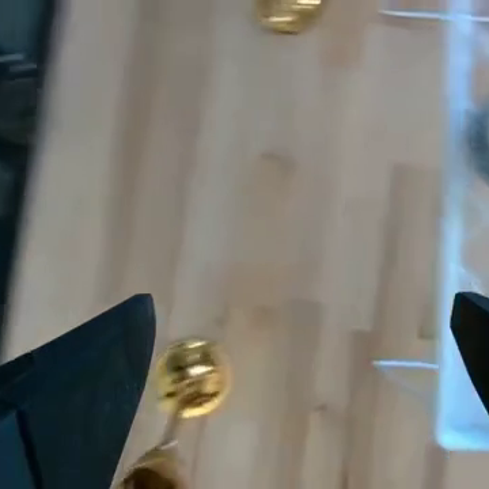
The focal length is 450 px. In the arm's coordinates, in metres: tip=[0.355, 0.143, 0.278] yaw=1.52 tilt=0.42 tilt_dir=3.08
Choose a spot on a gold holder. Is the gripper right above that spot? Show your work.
Gold holder: at (192, 368)
Going straight down, the gripper lands at: (283, 284)
Offset right in the picture ≈ -0.079 m
Offset up in the picture ≈ -0.073 m
Picture right, in the arm's axes = (cos(yaw), sin(yaw)) = (cos(1.52), sin(1.52)) = (0.051, 0.999)
Picture up, in the arm's axes = (-sin(yaw), cos(yaw)) = (-0.999, 0.051)
Move = offset right × picture right + offset up × picture up = -0.079 × (0.051, 0.999) + (-0.073) × (-0.999, 0.051) = (0.069, -0.083) m
Goal = tip + move = (0.355, 0.143) + (0.069, -0.083) = (0.424, 0.060) m
Distance to move = √(0.069² + (-0.083)²) = 0.108 m
Lined up (within 0.02 m)? 0.108 ≥ 0.02, so no
